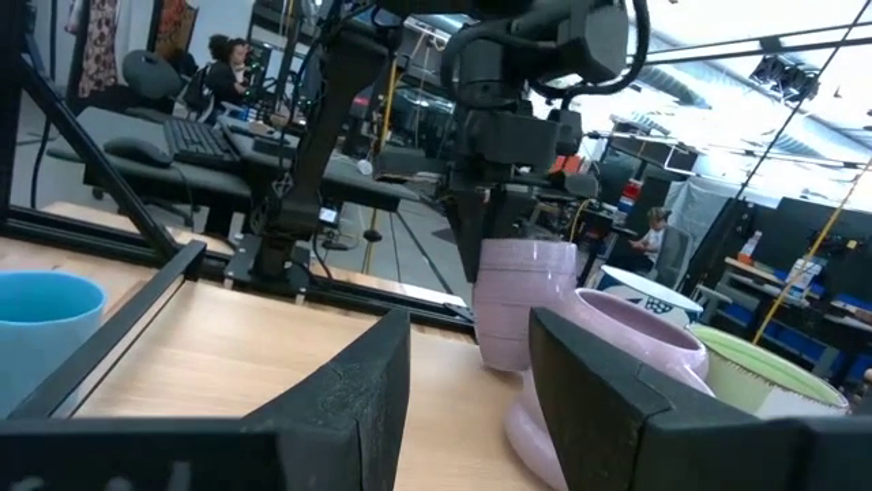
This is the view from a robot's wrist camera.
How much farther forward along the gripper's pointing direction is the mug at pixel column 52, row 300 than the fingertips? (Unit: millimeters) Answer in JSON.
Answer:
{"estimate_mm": 233}
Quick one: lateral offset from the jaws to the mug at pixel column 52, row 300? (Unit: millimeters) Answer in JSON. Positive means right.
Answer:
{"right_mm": -331}
